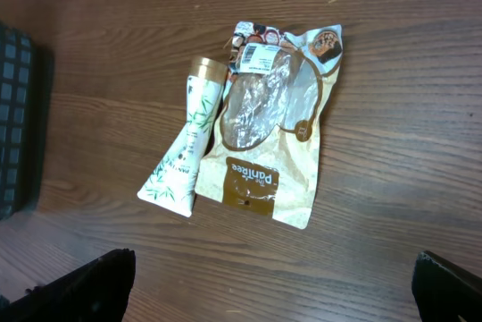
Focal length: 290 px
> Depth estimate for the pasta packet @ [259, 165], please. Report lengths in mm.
About 344 mm from the camera.
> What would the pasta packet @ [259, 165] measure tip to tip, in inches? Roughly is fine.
Roughly 9 in at its longest.
